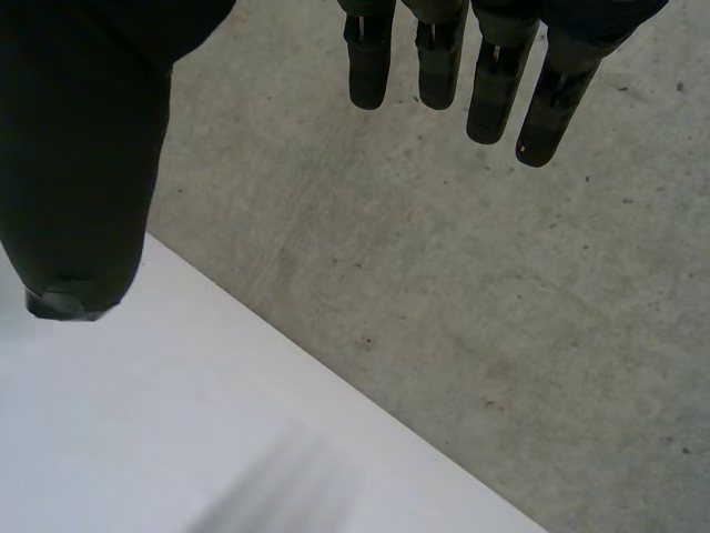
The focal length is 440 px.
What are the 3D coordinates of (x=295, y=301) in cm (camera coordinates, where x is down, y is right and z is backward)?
(6.3, -9.1, -72.2)

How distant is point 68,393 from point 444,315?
1.559ft

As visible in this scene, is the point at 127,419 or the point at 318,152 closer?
the point at 127,419

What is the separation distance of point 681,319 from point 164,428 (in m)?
0.630

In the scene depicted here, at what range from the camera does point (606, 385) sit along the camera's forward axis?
1.952 ft

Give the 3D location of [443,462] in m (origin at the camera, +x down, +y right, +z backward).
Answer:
(0.294, 0.135, -0.641)

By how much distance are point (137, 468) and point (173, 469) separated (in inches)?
1.20

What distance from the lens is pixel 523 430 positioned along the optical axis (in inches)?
24.82

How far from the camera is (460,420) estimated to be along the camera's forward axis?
655 millimetres

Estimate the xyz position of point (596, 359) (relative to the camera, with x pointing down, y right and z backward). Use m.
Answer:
(0.132, 0.337, -0.597)

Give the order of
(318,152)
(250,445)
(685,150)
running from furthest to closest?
(318,152) → (685,150) → (250,445)

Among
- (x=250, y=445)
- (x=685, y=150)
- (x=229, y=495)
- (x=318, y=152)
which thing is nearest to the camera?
(x=229, y=495)

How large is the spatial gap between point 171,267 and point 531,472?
63.9 centimetres

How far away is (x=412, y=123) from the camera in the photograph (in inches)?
25.57

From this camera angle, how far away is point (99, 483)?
322 mm

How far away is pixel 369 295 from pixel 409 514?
30.6cm

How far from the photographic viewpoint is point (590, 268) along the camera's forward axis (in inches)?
23.31

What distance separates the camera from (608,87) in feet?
1.881

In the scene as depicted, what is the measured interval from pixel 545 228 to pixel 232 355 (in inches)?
18.16

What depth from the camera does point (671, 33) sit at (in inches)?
21.66

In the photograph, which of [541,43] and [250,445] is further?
[541,43]

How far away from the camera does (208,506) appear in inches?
13.95
